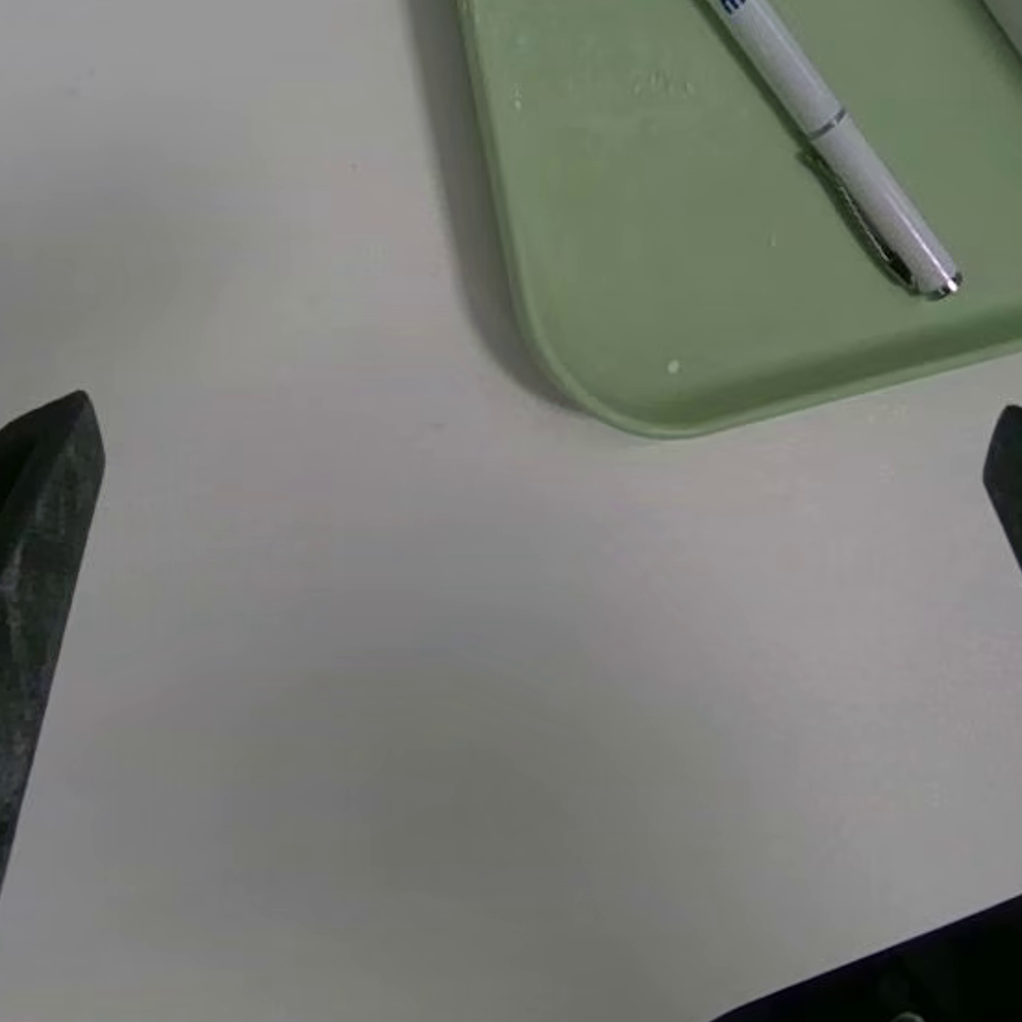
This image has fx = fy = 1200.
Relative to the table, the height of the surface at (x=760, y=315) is 0 inches.
